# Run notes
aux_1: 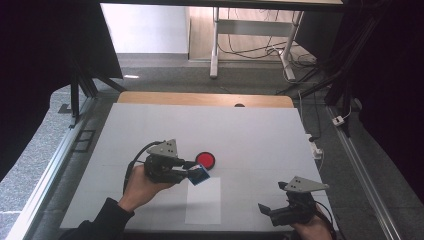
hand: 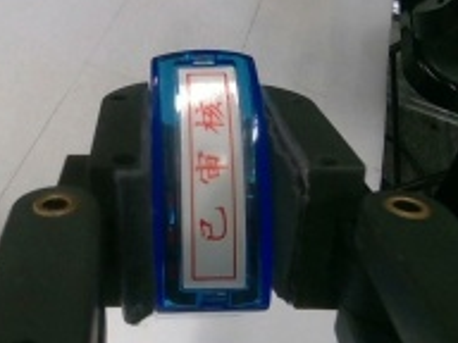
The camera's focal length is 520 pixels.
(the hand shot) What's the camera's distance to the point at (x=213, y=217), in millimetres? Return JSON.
{"result_mm": 89}

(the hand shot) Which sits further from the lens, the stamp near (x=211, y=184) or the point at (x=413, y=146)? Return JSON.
{"result": "point at (x=413, y=146)"}

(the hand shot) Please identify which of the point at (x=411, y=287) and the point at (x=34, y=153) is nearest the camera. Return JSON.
{"result": "point at (x=411, y=287)"}

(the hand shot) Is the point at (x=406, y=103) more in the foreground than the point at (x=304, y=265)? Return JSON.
{"result": false}

